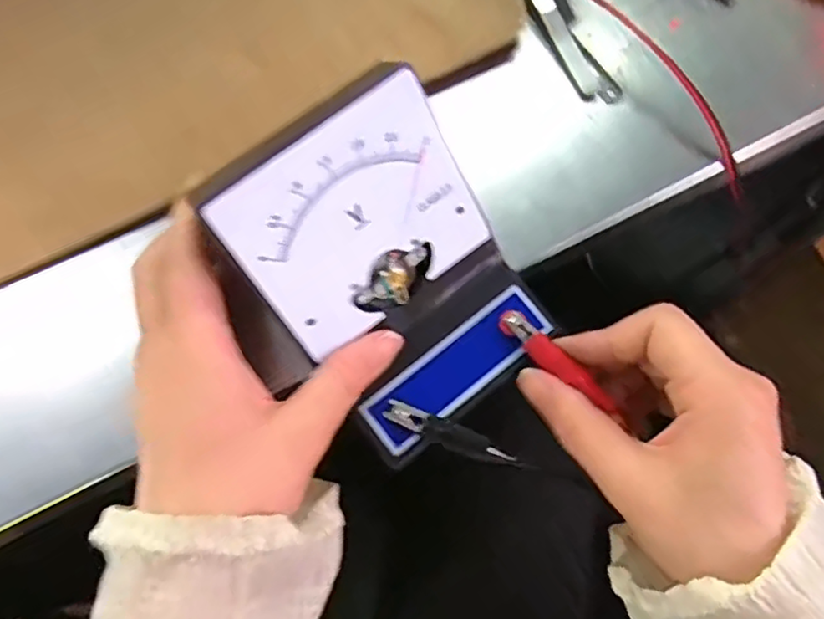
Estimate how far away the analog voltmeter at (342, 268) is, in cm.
25.2
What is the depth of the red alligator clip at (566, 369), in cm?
26.7
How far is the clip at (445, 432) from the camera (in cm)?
25.9
